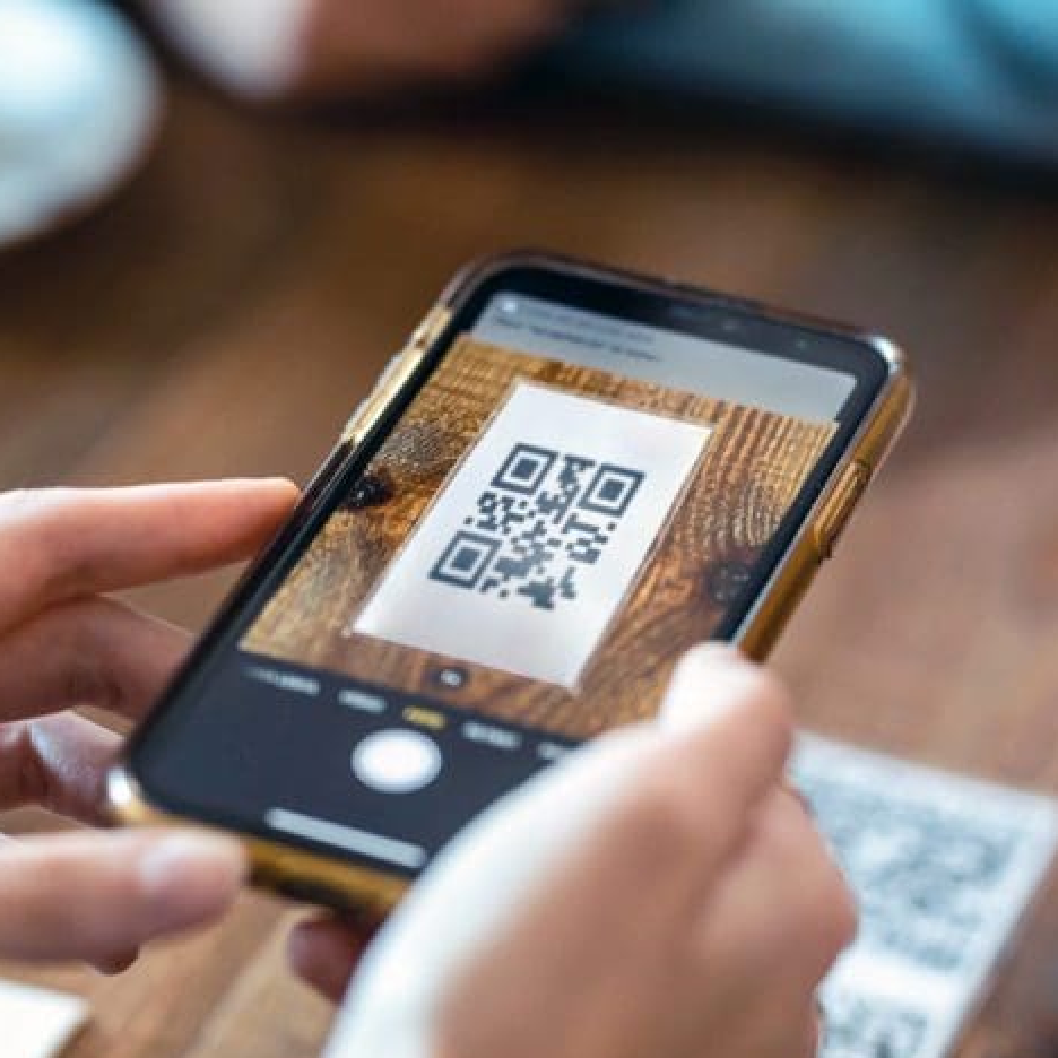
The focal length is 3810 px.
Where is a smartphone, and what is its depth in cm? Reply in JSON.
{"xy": [512, 561], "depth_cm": 64.7}
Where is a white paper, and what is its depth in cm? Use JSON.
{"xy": [896, 968], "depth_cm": 72.3}
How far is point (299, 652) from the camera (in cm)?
63.0
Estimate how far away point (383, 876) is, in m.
0.588
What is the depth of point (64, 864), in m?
0.549
